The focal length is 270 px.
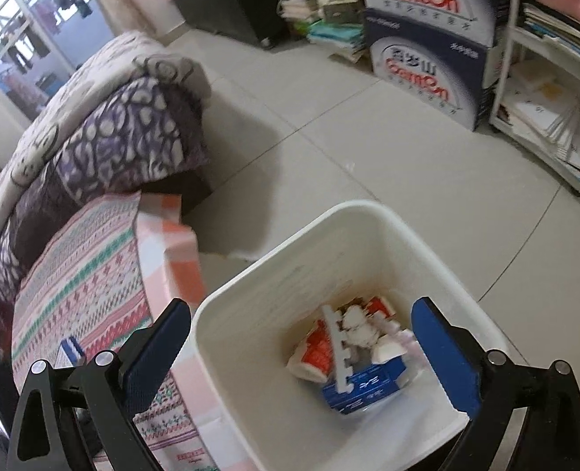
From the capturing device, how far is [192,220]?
2.225 ft

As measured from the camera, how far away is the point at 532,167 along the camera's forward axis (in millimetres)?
440

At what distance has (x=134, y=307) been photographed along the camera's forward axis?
279 millimetres

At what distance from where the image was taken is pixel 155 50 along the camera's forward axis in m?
0.49

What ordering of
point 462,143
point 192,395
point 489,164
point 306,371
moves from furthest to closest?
point 462,143 → point 489,164 → point 306,371 → point 192,395

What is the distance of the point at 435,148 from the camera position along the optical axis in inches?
21.59

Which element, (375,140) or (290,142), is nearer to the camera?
(375,140)

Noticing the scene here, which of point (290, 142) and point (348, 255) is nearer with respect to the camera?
point (348, 255)

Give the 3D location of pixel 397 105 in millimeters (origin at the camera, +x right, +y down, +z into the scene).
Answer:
(289, -352, 639)

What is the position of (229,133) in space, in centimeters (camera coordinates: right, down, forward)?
(-19.0, -31.5, 79.4)

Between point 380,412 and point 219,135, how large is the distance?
838mm

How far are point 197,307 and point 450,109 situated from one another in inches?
27.19

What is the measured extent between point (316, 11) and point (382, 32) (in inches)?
14.01

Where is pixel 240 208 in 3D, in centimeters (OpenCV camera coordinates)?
(-11.9, -6.3, 64.5)

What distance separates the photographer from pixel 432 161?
538 mm

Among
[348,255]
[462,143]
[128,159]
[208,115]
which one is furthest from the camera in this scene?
[208,115]

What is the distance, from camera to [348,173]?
1.949 ft

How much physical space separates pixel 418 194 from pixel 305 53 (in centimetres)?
76.5

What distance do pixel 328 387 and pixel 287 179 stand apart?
45.9cm

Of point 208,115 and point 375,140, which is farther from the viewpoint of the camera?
point 208,115

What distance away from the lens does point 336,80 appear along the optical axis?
0.76m

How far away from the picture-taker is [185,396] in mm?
216

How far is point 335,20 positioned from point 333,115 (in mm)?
326
